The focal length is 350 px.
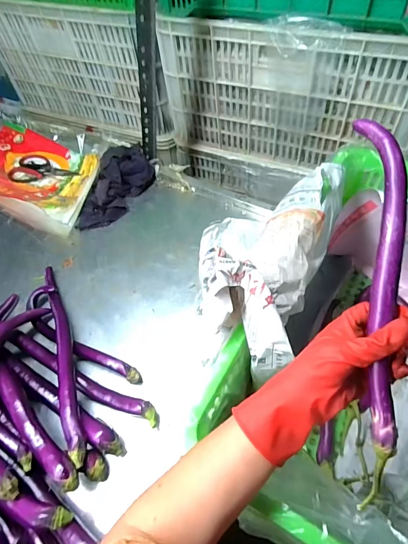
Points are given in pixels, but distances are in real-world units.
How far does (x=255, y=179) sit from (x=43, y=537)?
2.758ft

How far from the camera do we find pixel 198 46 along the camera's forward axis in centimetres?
73.4

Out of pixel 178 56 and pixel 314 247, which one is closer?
pixel 314 247

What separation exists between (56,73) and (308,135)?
70.6 centimetres

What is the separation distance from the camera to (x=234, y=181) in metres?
1.001

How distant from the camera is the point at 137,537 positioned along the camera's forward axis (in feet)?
0.941

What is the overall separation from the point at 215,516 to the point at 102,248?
0.540m

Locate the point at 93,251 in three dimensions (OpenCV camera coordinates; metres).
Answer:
(-0.229, -0.042, 0.722)

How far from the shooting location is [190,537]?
29.6 centimetres

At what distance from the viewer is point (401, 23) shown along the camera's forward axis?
56.8 centimetres

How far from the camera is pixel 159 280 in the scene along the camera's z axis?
66.9cm

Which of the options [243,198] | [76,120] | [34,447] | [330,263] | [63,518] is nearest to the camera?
[63,518]

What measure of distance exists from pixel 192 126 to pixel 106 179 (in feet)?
0.965

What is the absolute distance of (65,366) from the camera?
1.745ft

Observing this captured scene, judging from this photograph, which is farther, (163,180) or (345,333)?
(163,180)

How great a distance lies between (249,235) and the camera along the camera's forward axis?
696 millimetres

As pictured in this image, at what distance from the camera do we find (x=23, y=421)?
1.587 ft

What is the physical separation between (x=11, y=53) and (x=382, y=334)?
1158 mm

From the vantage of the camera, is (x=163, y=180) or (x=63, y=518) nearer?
(x=63, y=518)

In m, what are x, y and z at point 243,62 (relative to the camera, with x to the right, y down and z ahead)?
(0.082, -0.435, 0.723)

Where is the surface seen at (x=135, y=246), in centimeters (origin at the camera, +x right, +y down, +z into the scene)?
(-14.1, -5.2, 71.3)

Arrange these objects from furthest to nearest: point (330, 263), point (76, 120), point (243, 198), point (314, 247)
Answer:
1. point (76, 120)
2. point (330, 263)
3. point (243, 198)
4. point (314, 247)

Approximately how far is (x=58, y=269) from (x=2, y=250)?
0.151 meters
